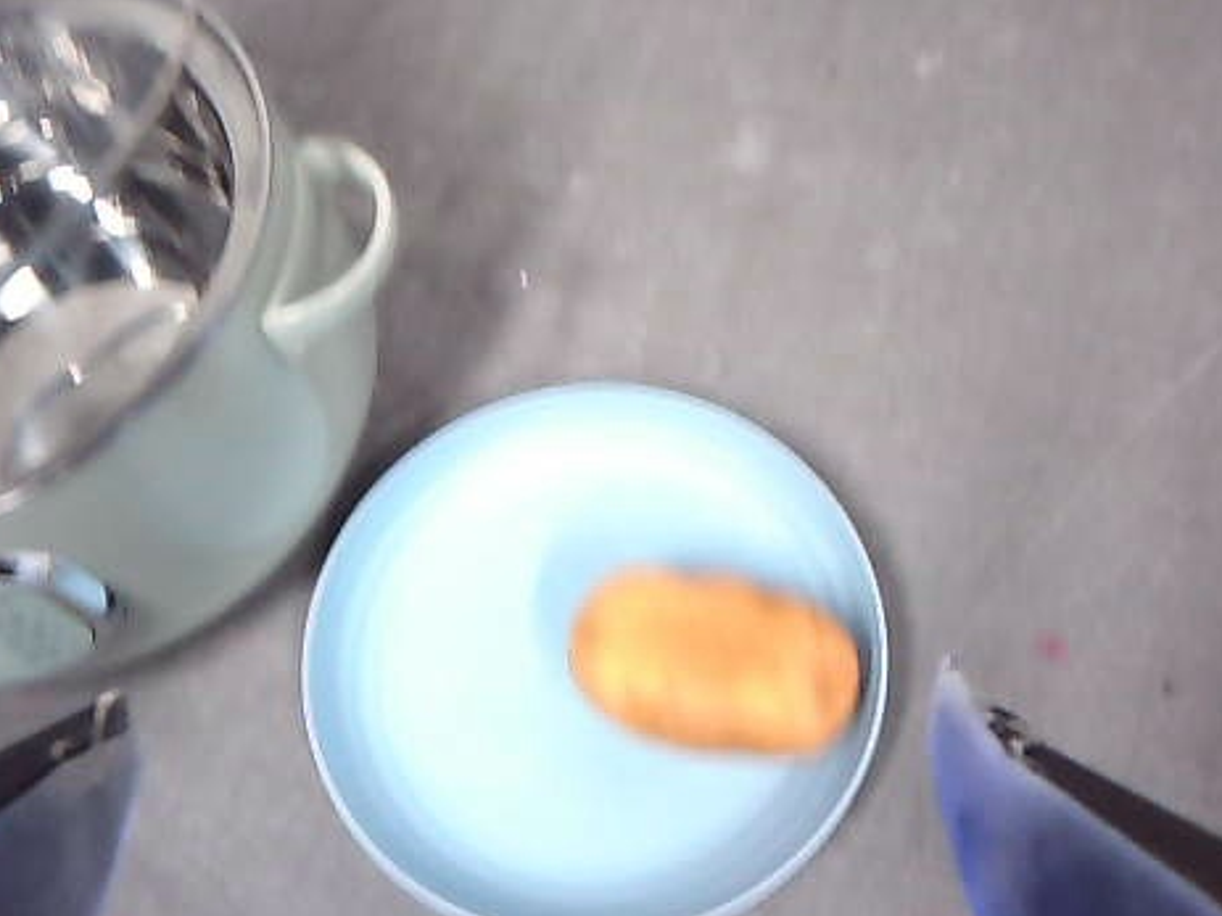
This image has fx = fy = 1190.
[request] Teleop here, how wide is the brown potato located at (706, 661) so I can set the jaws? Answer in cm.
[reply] 5.4 cm
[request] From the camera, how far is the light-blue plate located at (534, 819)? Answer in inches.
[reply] 15.8 in
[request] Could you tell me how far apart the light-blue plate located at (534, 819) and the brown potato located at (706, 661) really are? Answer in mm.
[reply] 87 mm
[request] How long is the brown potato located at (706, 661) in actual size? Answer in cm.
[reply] 9.0 cm
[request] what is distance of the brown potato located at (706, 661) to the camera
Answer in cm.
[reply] 36.5 cm
